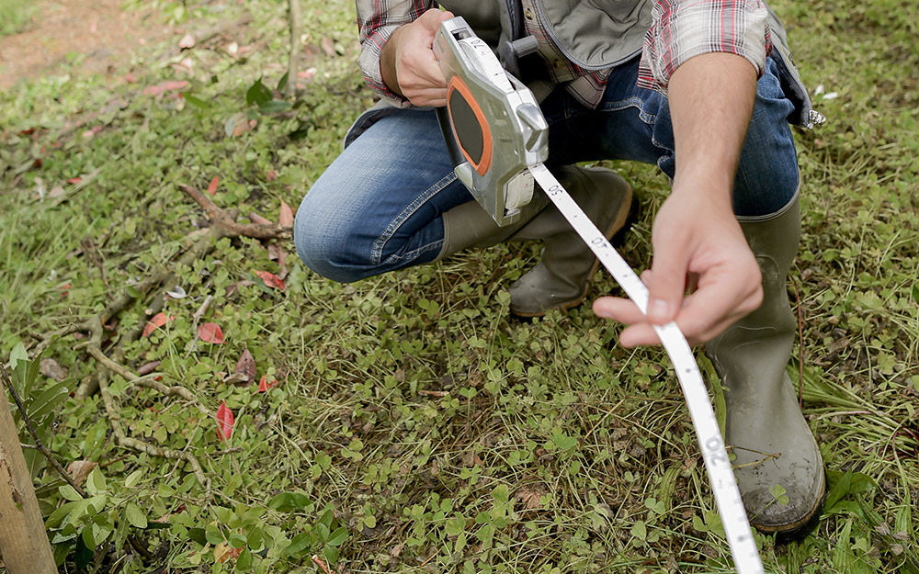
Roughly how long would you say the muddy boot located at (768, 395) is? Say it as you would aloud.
Thirty-seven centimetres
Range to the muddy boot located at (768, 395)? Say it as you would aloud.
One hundred thirteen centimetres
